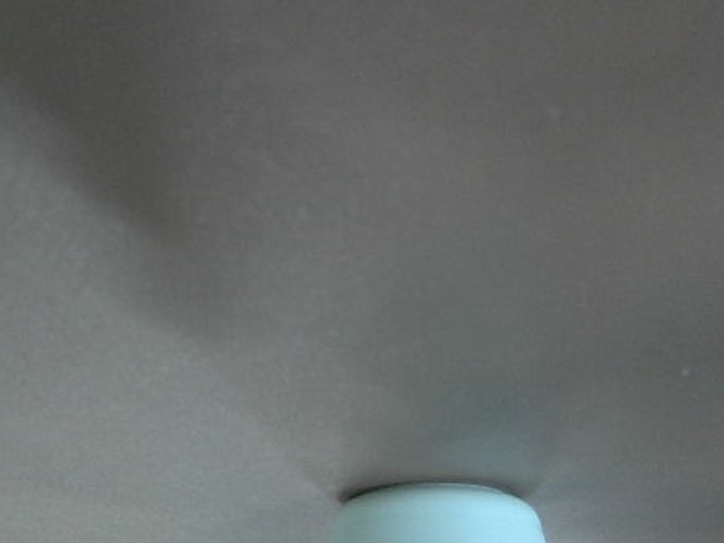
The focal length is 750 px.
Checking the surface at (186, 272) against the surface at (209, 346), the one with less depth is the surface at (186, 272).
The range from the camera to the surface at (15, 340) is 116 mm.
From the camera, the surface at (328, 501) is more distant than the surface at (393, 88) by 144 mm.
